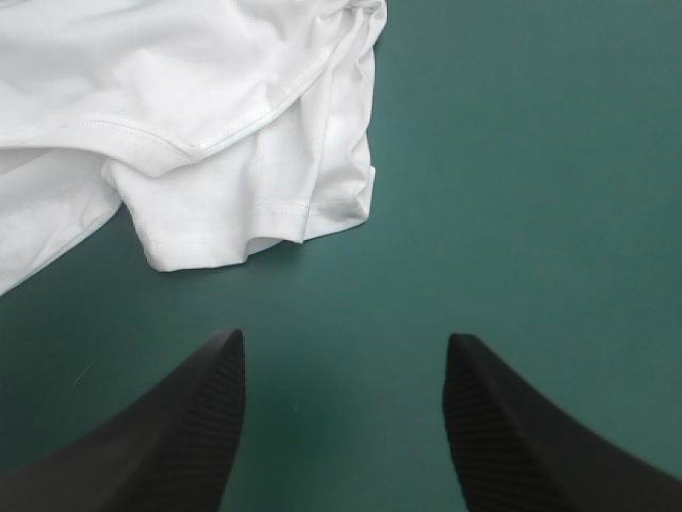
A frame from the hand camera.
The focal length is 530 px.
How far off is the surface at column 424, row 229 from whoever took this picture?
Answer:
roughly 33.3 centimeters
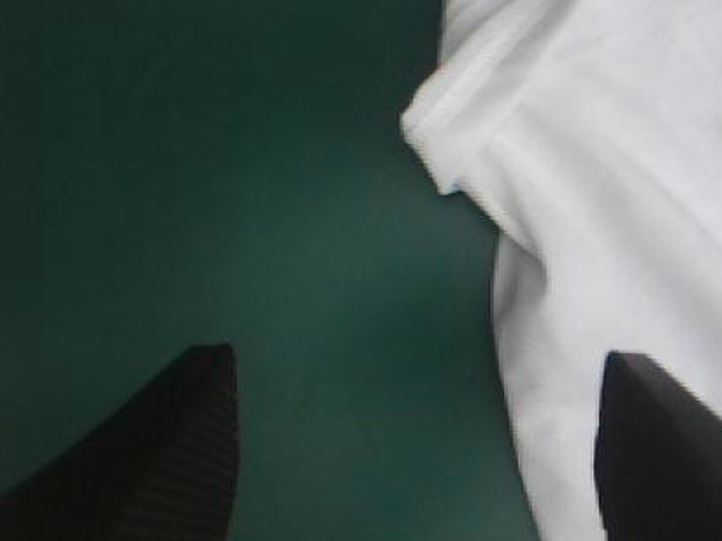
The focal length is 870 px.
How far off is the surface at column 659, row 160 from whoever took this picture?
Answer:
roughly 28.1 centimeters
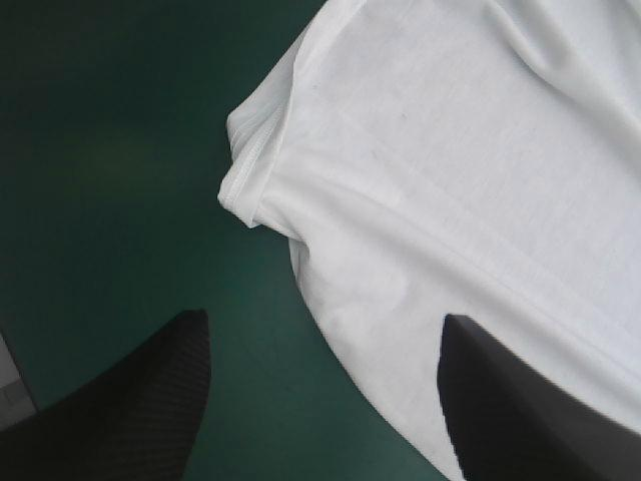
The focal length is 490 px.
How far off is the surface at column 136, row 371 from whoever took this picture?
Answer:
roughly 8.9 centimeters
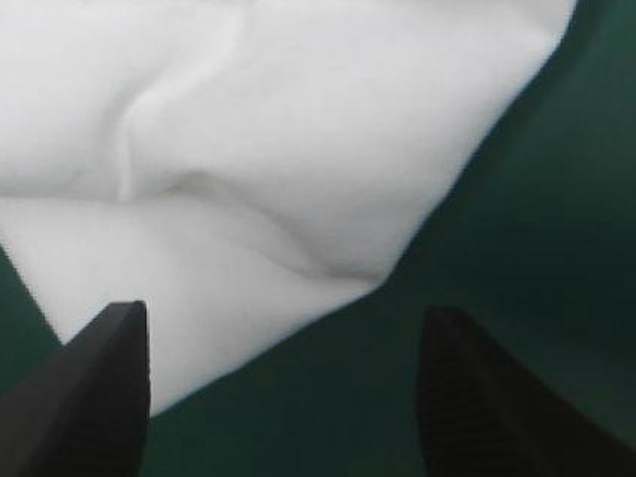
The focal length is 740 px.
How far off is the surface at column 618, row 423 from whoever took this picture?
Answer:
roughly 14.5 centimeters
